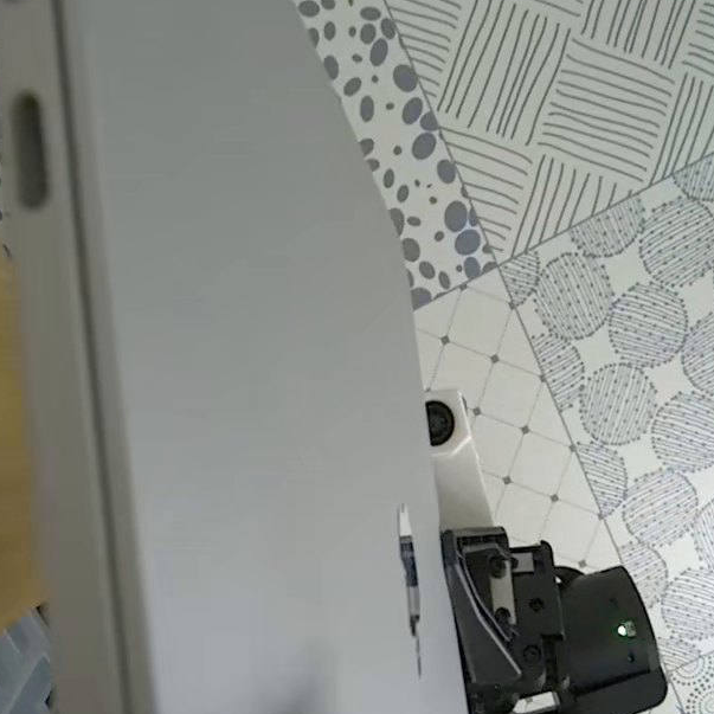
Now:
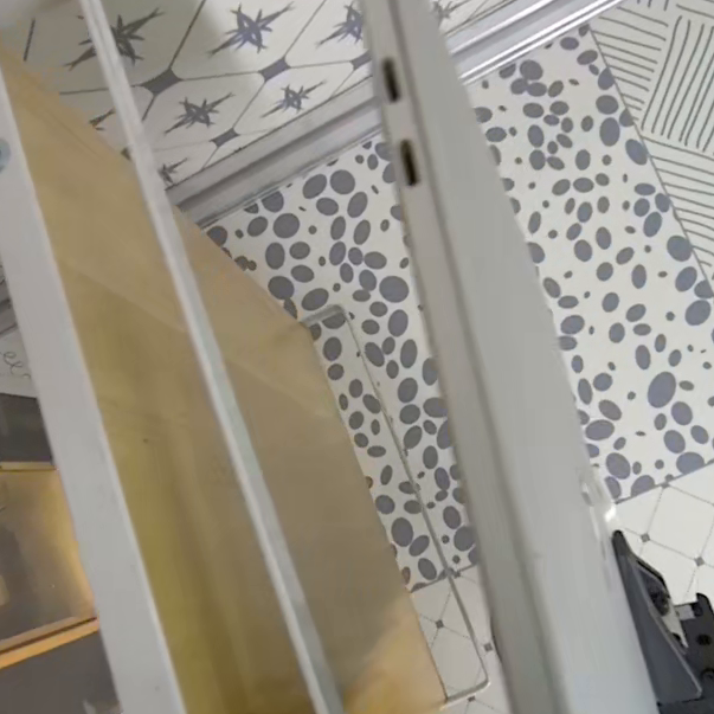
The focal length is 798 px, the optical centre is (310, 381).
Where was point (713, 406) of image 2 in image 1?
[439, 241]
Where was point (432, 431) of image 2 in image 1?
hidden
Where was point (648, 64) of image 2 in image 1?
out of view
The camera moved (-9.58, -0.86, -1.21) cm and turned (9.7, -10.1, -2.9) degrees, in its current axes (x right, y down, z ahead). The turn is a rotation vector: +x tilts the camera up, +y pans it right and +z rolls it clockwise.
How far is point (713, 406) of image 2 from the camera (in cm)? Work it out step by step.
In image 1: (439, 241)
Lens distortion: small, but non-square pixels can throw off triangulation
Estimated depth ≈ 59.2 cm
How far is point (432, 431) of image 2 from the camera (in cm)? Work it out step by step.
In image 1: hidden, so can't triangulate
Estimated depth ≈ 63.1 cm
